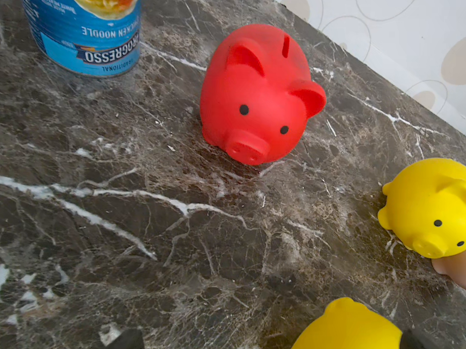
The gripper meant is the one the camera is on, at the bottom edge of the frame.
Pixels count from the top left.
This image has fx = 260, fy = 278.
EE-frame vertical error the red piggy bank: Up 6.5 cm.
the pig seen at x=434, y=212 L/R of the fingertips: Right.
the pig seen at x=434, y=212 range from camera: 27.8 cm.
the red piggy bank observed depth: 19.5 cm.
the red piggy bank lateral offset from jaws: Left 0.6 cm.
